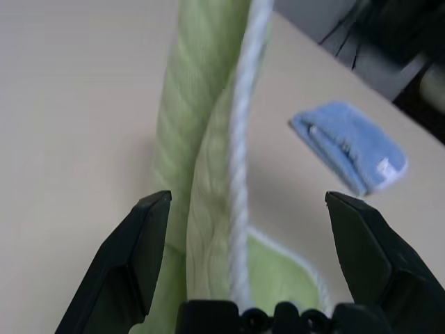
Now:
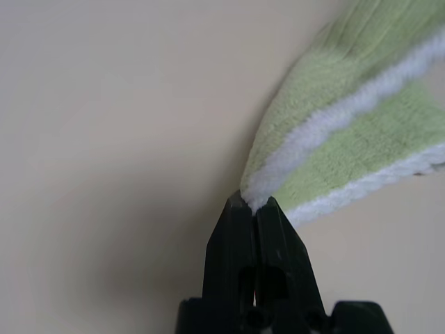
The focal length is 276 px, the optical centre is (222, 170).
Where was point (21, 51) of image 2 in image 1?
out of view
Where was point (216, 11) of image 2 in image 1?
[64, 168]
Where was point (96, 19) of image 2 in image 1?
out of view
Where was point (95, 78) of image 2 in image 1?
out of view
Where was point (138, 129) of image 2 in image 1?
out of view
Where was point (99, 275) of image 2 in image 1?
out of view
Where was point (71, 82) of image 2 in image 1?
out of view
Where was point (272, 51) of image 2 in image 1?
[97, 204]
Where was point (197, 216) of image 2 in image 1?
out of view
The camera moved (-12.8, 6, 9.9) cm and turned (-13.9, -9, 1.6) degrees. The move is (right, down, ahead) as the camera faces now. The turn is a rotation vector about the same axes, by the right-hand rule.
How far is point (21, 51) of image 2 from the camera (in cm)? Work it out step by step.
Match in image 1: out of view, so can't triangulate
Estimated depth: about 18.9 cm
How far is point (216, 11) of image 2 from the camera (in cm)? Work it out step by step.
Match in image 1: (64, 168)
Lens distortion: small
Corrected for the turn = (64, 168) rotated by (13.9, 9, -1.6) degrees = (113, 106)
Parallax in x = 113 - 216 = -103 px
Pixels from centre = 113 - 222 = -109 px
Depth = (focal length * move right - pixels from centre * move ahead) / parallax = (276 * (-12.8) - (-109) * 9.9) / (-103) = (-3532.8 - (-1079.1)) / (-103) = -2453.7 / (-103) = 23.8 cm
